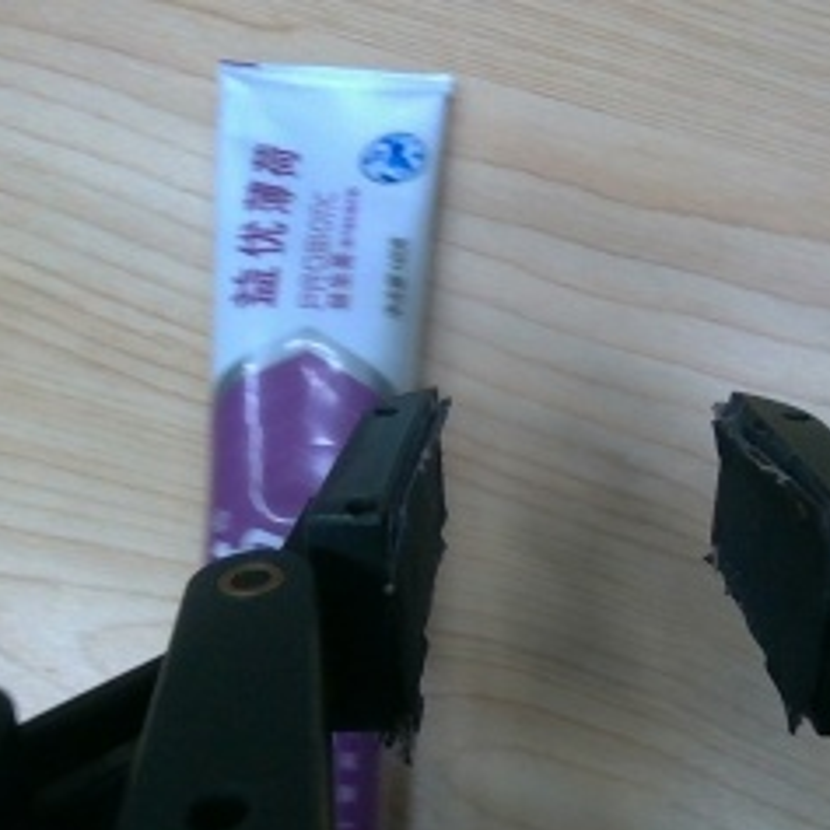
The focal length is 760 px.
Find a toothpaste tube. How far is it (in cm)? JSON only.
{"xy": [330, 131], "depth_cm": 15.0}
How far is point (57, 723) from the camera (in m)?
0.062
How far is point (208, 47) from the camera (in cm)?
16.3
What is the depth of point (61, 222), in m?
0.153
